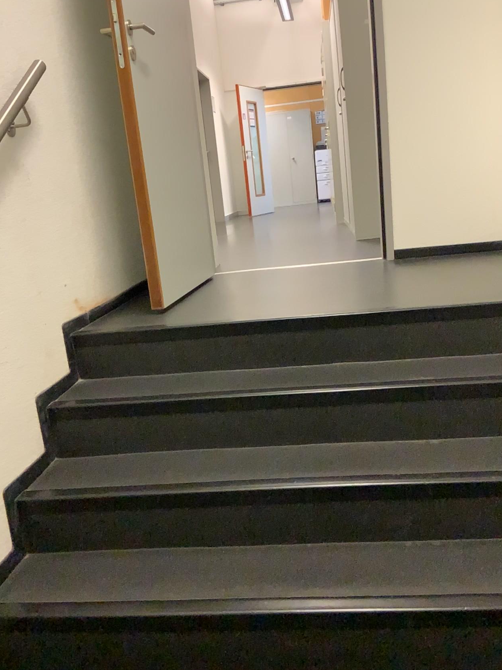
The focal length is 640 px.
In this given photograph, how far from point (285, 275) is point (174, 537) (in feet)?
5.12

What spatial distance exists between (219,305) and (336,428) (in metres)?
0.80

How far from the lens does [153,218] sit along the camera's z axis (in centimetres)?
240

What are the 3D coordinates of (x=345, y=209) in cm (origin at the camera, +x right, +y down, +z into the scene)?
(71, -94, 475)

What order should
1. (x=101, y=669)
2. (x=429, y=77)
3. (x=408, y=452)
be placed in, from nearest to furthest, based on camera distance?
(x=101, y=669), (x=408, y=452), (x=429, y=77)

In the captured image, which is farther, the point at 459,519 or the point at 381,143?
the point at 381,143

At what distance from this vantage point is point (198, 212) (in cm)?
302

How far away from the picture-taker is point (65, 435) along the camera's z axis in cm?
200

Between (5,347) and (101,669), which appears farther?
(5,347)

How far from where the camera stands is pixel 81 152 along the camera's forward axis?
2423 mm

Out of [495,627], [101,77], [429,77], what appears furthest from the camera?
[429,77]

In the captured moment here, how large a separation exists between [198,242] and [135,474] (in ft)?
4.64

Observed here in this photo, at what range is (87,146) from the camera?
248 centimetres

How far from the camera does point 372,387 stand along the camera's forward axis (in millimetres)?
1900

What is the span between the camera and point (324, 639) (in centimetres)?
146

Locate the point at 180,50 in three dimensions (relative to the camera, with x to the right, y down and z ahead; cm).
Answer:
(-33, -133, 297)

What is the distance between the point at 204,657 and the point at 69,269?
135 cm

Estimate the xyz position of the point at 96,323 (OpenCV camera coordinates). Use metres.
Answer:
(-0.56, -0.04, 2.32)

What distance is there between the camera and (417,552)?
1602 mm

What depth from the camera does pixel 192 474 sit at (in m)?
1.80

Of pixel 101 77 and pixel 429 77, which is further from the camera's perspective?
pixel 429 77

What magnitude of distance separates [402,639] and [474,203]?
90.3 inches

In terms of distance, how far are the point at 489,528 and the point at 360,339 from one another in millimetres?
737
